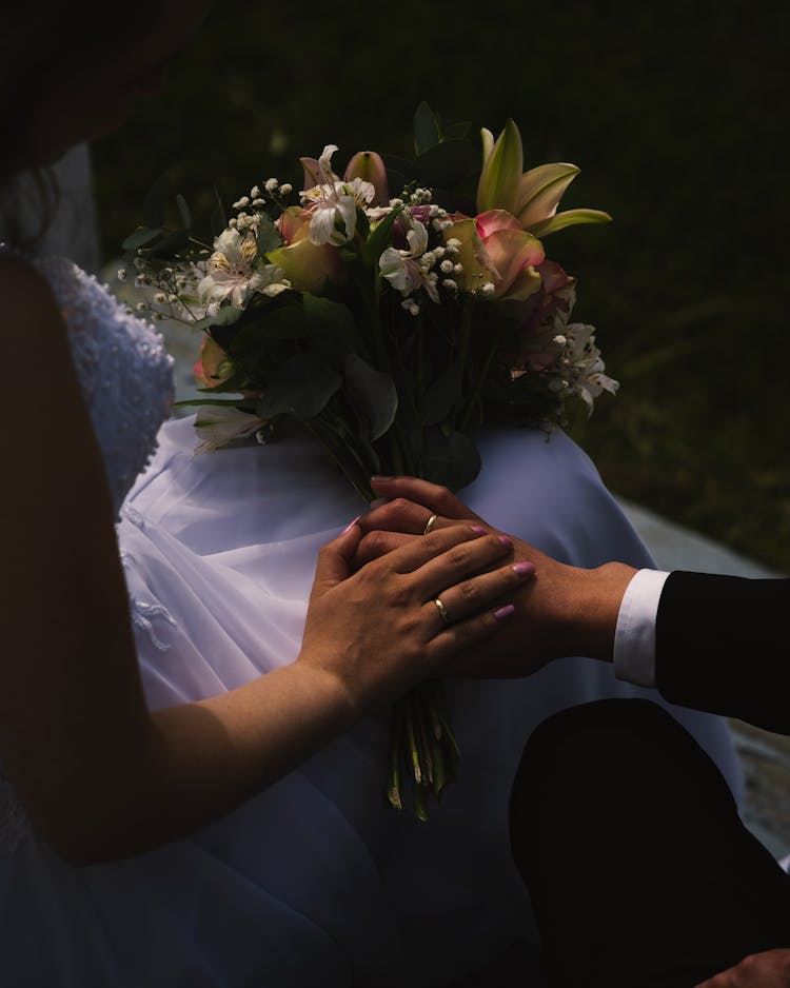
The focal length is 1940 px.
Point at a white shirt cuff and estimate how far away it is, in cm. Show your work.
Pixel: (638, 628)
Endpoints: (631, 682), (646, 570)
Size in the image = sqrt((646 - 631)**2 + (682 - 570)**2) = 113 px
Physical size ~ 7.2 cm
Distance from the camera = focal length * physical size / size in the image = 1940 * 7.2 / 113 = 123.6 cm
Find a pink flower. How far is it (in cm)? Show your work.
Pixel: (495, 255)
Endpoints: (452, 223), (538, 288)
Size in the image = sqrt((538 - 452)**2 + (288 - 223)**2) = 108 px
Physical size ~ 7.0 cm
Distance from the camera = focal length * physical size / size in the image = 1940 * 7.0 / 108 = 125.7 cm
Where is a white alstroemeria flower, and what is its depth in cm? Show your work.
Pixel: (334, 203)
Endpoints: (332, 244), (336, 145)
Size in the image = sqrt((336 - 332)**2 + (244 - 145)**2) = 99 px
Physical size ~ 6.3 cm
Distance from the camera = focal length * physical size / size in the image = 1940 * 6.3 / 99 = 123.5 cm
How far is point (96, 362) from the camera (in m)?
1.044
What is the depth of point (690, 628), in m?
1.232
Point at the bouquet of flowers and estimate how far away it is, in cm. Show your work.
Pixel: (381, 330)
Endpoints: (355, 156), (439, 793)
Size in the image = sqrt((439 - 355)**2 + (793 - 156)**2) = 643 px
Physical size ~ 42.5 cm
Distance from the camera = focal length * physical size / size in the image = 1940 * 42.5 / 643 = 128.2 cm
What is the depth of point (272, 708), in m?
1.091
